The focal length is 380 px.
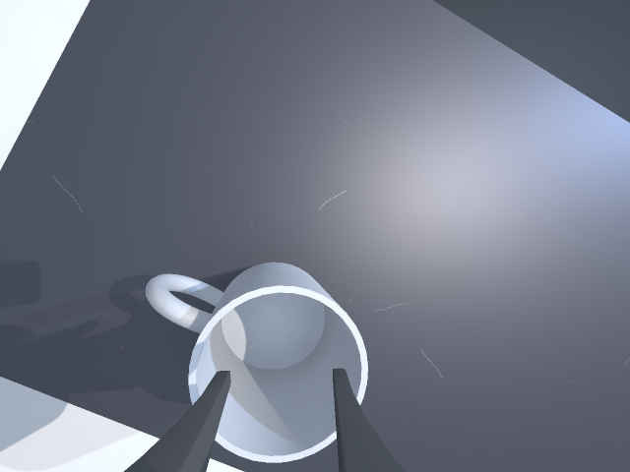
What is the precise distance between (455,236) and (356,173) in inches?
3.50

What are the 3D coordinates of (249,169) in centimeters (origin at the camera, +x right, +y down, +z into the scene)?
(-4.5, -4.6, 26.2)

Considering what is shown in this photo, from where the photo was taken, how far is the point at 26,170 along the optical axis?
243 millimetres

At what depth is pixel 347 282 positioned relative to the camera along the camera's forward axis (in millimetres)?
274

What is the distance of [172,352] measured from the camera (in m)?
0.26

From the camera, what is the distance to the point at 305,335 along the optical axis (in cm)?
26.7

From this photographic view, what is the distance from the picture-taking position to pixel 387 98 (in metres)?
0.27

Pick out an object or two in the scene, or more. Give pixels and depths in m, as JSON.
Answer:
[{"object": "mug", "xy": [269, 357], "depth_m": 0.264}]

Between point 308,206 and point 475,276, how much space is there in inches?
5.47

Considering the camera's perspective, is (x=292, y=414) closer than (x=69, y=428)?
Yes

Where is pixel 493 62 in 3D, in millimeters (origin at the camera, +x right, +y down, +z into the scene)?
(135, -131, 285)

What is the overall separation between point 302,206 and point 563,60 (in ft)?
4.53

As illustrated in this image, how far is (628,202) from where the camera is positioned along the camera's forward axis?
0.997 feet

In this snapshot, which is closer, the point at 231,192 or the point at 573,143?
the point at 231,192

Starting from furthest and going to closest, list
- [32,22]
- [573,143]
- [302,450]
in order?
[573,143]
[32,22]
[302,450]

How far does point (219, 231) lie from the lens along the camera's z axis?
261 millimetres

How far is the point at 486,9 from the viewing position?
119.1cm

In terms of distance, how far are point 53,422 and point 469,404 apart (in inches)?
11.58
